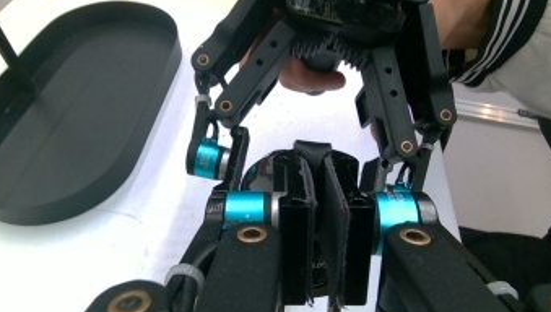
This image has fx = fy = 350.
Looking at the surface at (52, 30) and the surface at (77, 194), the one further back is the surface at (52, 30).
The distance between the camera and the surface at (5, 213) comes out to 274 millimetres.
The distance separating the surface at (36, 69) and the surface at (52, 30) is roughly 53 millimetres.
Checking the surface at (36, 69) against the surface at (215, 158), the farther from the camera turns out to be the surface at (36, 69).
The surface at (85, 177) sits 323 millimetres from the camera.
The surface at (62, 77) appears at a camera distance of 401 millimetres.
